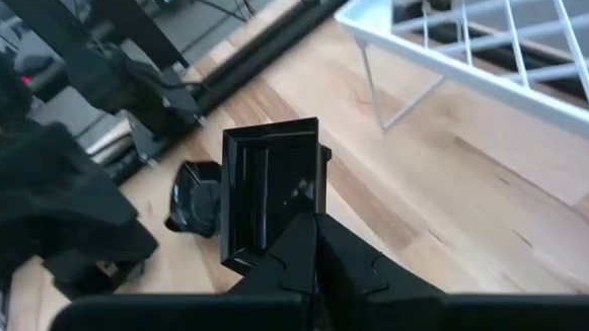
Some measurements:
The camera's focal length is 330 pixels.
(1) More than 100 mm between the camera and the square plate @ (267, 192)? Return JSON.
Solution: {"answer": true}
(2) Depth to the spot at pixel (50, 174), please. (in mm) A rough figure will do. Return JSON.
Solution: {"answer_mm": 192}
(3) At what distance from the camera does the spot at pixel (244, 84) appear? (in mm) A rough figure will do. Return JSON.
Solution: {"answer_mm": 559}
